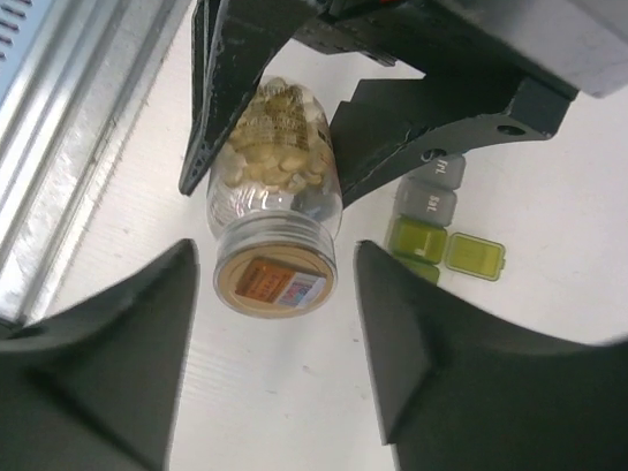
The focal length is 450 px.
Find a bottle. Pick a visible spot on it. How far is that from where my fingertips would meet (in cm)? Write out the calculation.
Where the fingertips would meet: at (277, 251), depth ≈ 14.9 cm
Bottle: at (273, 206), depth ≈ 14.3 cm
Ahead = object depth - fingertip depth = 14.3 - 14.9 = -0.6 cm
Right of the fingertips ≈ -0.1 cm
Down from the fingertips ≈ -1.5 cm
Distance = sqrt(ahead^2 + right^2 + down^2) = sqrt((-0.6)^2 + (-0.1)^2 + (-1.5)^2) = 1.6 cm
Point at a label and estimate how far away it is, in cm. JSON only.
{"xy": [269, 281], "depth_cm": 14.0}
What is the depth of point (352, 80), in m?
0.351
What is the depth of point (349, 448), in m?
0.332
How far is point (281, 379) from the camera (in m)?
0.329
